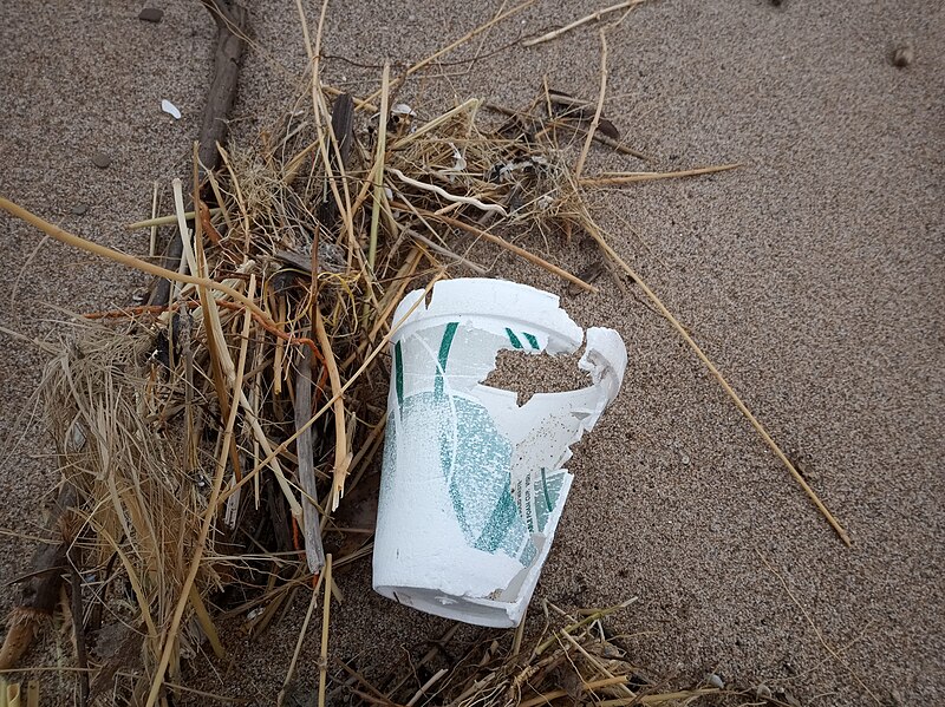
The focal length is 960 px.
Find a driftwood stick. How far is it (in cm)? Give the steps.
Location: (307, 465)
Edges: (302, 349), (314, 571)
Size in pixels = sqrt((314 - 302)**2 + (571 - 349)**2) = 222 px
True size ~ 6.5 cm
Depth = focal length * true size / size in pixels = 960 * 6.5 / 222 = 28.1 cm
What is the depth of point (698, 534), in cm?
31.1
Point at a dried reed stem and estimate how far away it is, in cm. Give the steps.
Location: (723, 385)
Edges: (588, 217), (851, 543)
Size in pixels = sqrt((851 - 588)**2 + (543 - 217)**2) = 419 px
True size ~ 14.6 cm
Depth = focal length * true size / size in pixels = 960 * 14.6 / 419 = 33.5 cm
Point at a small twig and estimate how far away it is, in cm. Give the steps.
Location: (651, 176)
Edges: (578, 182), (741, 165)
Size in pixels = sqrt((741 - 578)**2 + (182 - 165)**2) = 164 px
True size ~ 6.0 cm
Depth = focal length * true size / size in pixels = 960 * 6.0 / 164 = 35.1 cm
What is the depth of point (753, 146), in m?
0.360
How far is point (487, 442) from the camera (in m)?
0.271
